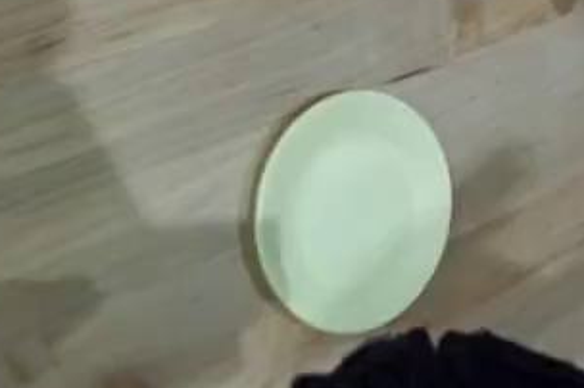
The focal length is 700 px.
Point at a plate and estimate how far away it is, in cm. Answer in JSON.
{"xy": [352, 212], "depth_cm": 33.9}
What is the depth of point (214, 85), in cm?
29.5
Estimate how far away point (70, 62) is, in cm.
26.4
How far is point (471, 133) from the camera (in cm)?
37.2
